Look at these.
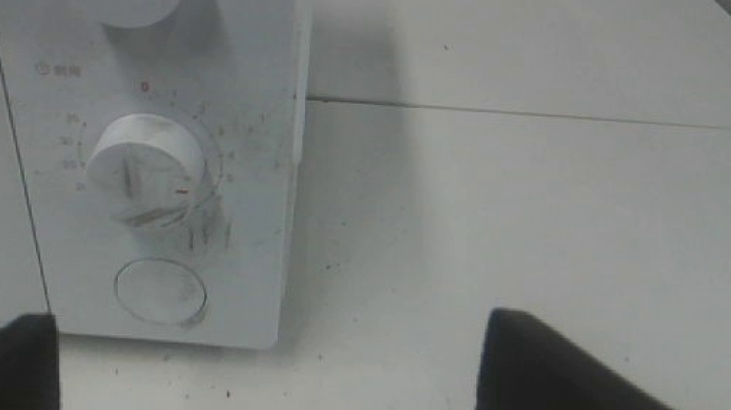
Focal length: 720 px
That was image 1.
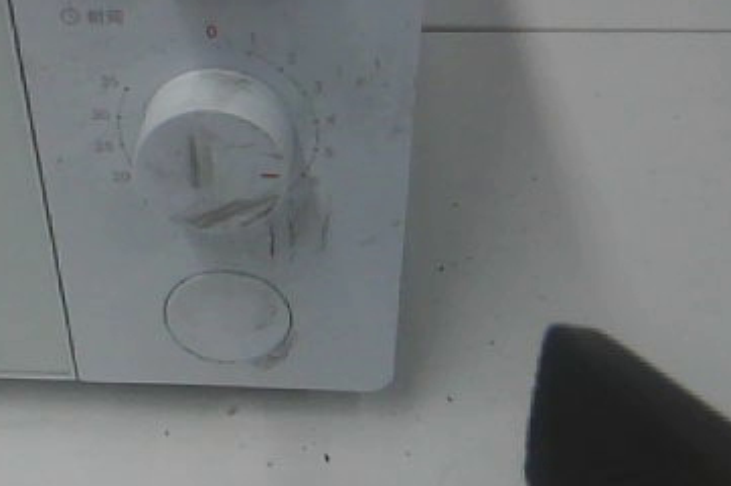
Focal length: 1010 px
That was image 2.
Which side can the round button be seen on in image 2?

left

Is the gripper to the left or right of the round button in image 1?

right

